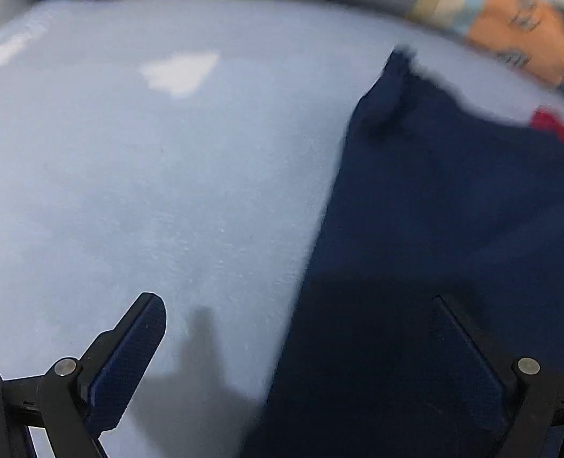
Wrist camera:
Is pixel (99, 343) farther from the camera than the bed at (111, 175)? Nope.
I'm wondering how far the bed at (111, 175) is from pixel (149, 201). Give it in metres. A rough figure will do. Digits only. 0.04
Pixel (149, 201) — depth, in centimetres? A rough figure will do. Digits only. 18
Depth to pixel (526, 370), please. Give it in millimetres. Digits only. 61
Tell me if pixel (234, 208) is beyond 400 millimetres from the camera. Nope.
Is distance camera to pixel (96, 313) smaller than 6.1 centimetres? Nope.
